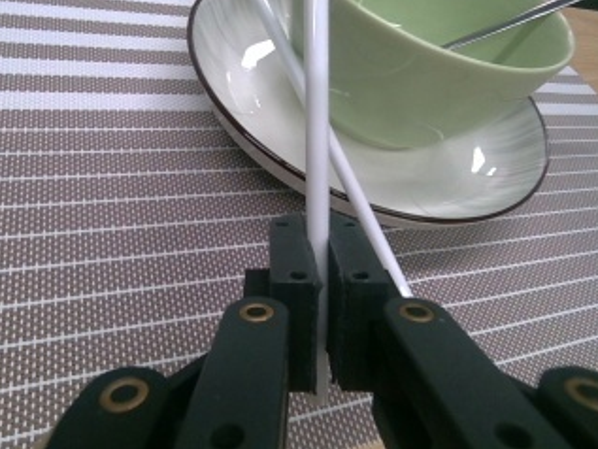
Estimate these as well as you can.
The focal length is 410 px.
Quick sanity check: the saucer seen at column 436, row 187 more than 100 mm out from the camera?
yes
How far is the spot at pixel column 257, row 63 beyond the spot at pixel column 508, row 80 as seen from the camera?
approx. 66 mm
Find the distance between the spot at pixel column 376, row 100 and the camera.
approx. 160 mm
